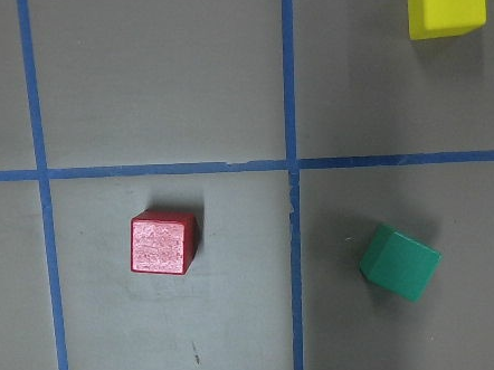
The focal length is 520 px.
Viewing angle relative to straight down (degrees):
11
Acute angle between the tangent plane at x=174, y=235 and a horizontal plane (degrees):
6
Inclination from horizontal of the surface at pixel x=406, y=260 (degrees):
3
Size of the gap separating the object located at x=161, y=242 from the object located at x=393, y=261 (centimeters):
16
